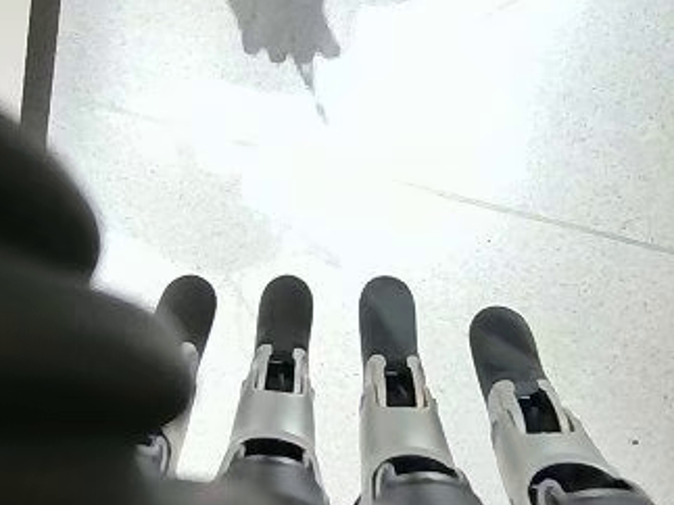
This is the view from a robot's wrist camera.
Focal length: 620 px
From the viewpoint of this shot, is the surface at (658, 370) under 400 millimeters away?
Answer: No
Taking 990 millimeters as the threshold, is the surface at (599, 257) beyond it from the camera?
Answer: No
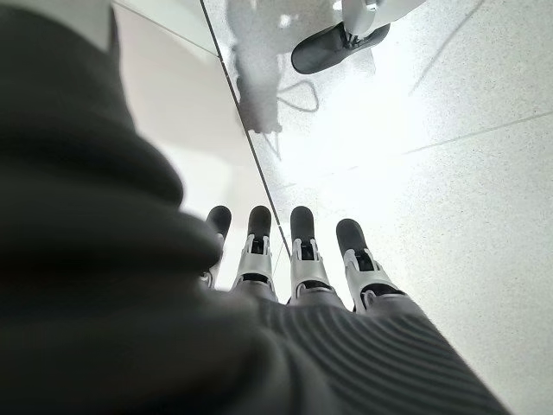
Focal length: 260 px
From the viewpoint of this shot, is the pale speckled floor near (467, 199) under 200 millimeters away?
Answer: No
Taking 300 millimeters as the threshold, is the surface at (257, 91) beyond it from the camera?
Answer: Yes
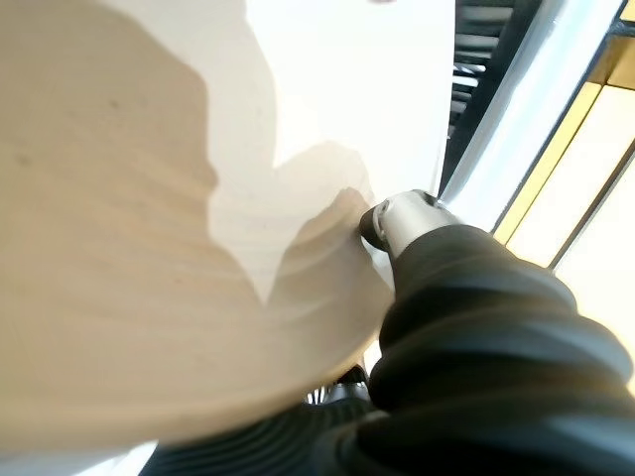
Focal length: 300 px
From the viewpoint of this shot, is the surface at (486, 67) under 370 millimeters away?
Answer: Yes
